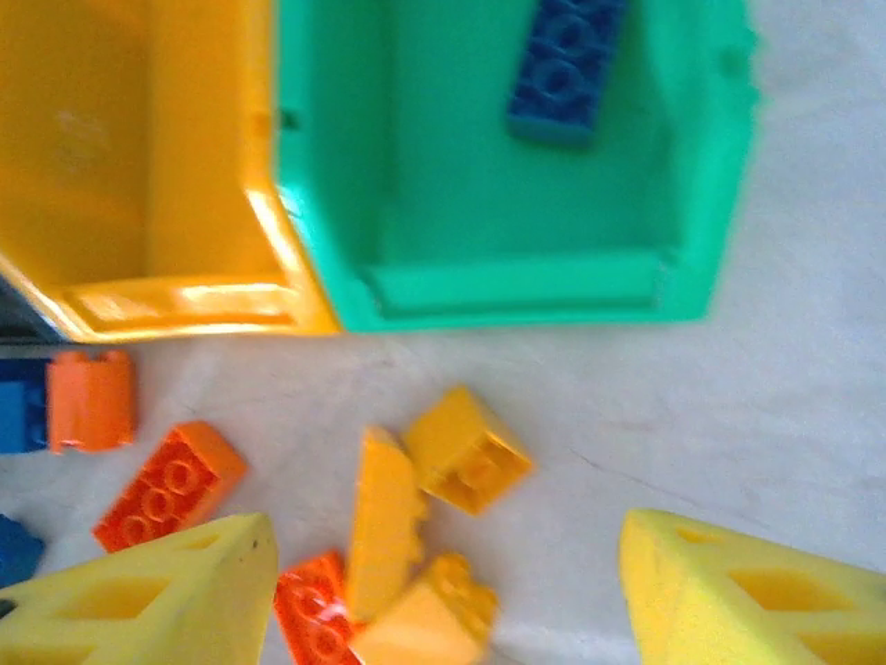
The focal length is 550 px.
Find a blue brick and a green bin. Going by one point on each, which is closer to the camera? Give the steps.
Blue brick: at (566, 67), depth ≈ 18.6 cm
Green bin: at (526, 180), depth ≈ 20.9 cm
Compare the depths: 18.6 < 20.9
Closer: blue brick
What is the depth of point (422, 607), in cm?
18.5
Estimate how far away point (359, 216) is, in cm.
18.3
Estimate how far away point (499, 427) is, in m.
0.197
